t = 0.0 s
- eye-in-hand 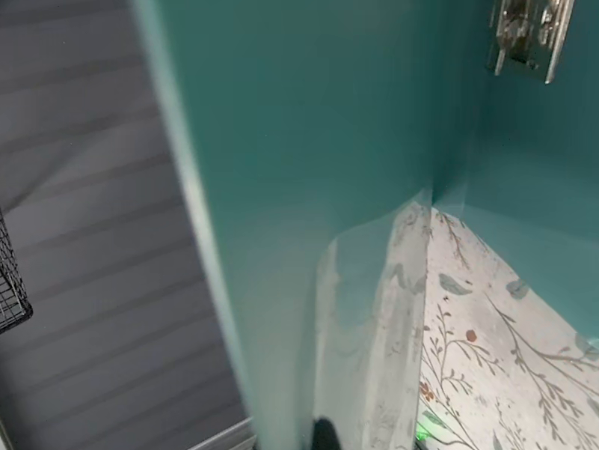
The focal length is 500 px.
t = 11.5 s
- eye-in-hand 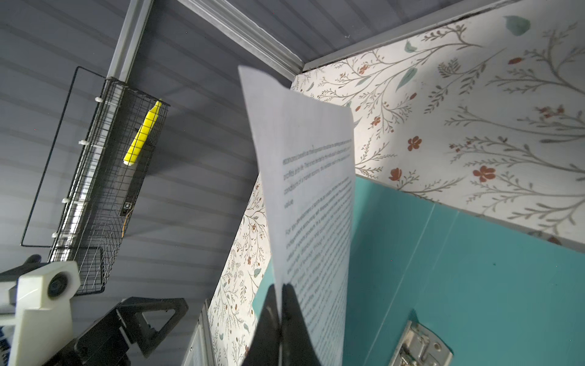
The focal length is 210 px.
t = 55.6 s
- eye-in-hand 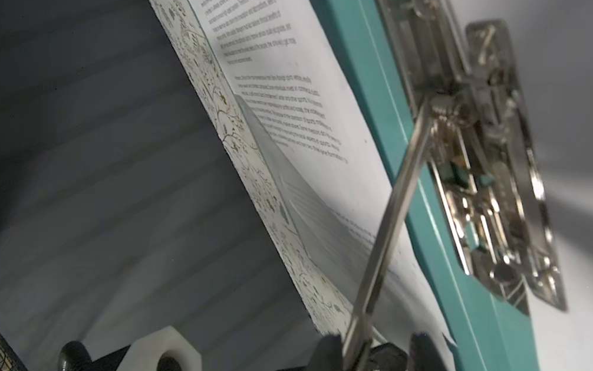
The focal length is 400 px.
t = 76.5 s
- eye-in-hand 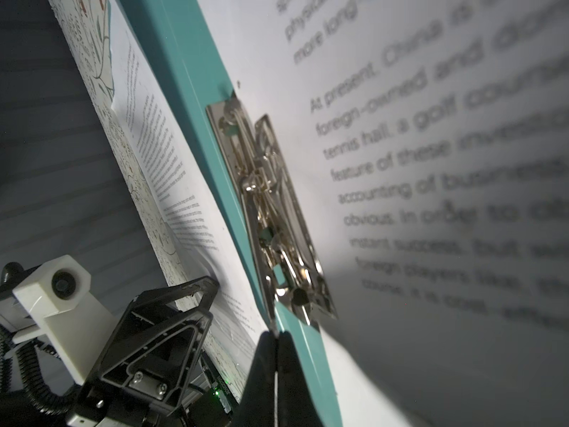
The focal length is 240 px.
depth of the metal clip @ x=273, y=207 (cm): 9.0
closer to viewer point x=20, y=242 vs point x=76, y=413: point x=76, y=413
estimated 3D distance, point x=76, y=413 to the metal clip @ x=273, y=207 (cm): 19.5
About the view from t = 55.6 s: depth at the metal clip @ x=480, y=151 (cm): 8.7
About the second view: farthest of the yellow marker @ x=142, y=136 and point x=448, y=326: yellow marker @ x=142, y=136
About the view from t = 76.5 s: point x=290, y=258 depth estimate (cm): 9.4
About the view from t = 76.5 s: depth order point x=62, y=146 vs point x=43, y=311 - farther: point x=62, y=146
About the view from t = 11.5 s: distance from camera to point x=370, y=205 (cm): 26.9
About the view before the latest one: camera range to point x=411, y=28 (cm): 8.5
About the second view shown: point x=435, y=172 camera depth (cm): 21.8
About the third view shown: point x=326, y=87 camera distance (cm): 15.3
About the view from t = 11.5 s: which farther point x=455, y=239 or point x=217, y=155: point x=217, y=155
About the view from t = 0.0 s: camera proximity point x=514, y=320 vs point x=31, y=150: point x=514, y=320
